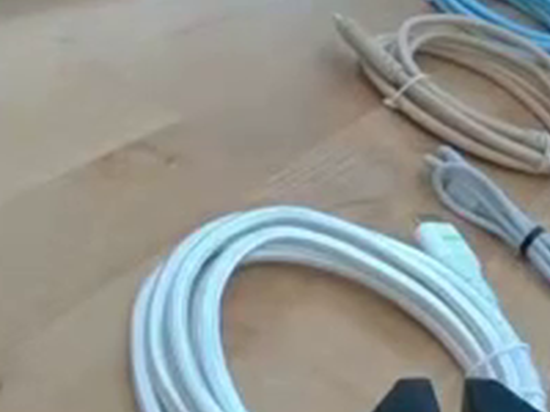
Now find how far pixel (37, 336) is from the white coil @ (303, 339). Looks like 9 cm.
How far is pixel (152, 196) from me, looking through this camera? Pixel (152, 196) sits about 35 cm away.
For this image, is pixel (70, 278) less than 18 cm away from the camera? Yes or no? No
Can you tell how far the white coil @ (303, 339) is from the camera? Depth: 31 cm.
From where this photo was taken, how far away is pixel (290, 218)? Its depth is about 34 cm.
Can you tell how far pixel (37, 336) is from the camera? About 28 cm.
